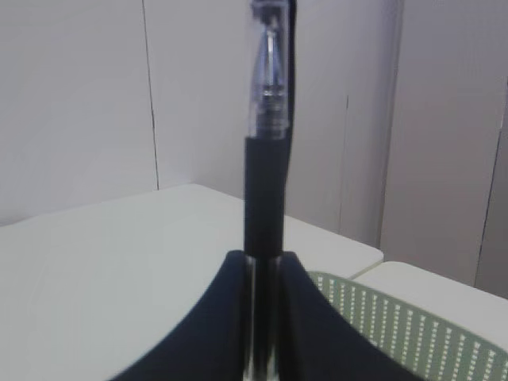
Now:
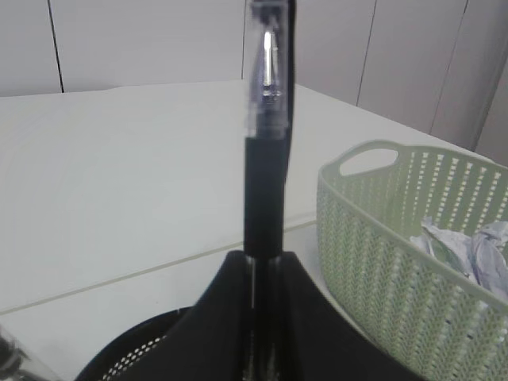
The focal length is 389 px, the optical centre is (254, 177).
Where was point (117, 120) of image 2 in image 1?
[28, 257]
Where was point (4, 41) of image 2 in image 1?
out of view
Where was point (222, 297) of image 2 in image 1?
on the gripper
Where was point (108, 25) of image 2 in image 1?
[17, 159]
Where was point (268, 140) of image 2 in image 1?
moved
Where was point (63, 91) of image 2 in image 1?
out of view
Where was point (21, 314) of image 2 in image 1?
out of view
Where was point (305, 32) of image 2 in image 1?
[213, 139]
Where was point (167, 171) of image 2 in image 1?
[82, 314]
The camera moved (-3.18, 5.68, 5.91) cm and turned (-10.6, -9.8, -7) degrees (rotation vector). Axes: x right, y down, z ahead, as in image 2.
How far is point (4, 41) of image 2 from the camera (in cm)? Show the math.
In image 1: out of view, so can't triangulate
Depth by eye ≈ 65.1 cm
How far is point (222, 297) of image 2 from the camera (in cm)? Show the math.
In image 1: it moves with the camera, so can't triangulate
Depth by eye ≈ 9.0 cm
